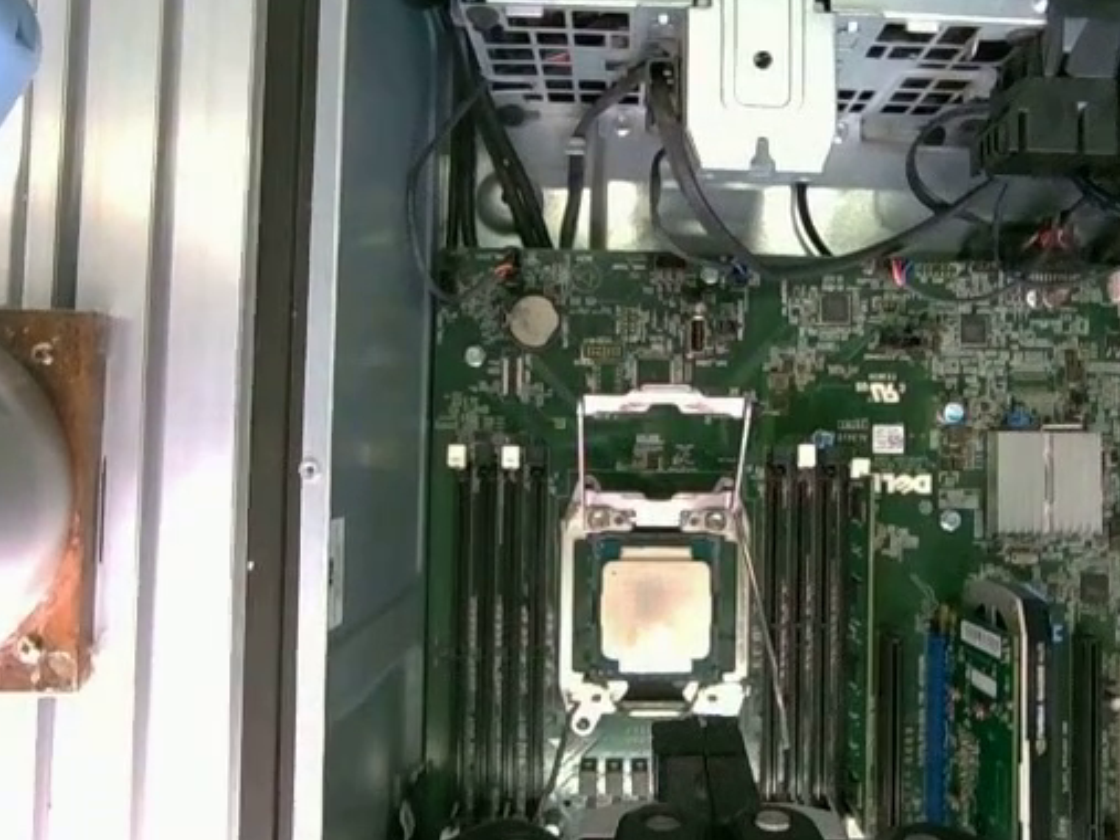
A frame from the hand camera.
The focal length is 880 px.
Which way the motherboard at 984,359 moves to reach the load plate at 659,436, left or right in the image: left.
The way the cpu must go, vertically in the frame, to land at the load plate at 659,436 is up.
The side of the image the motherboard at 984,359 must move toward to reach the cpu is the left.
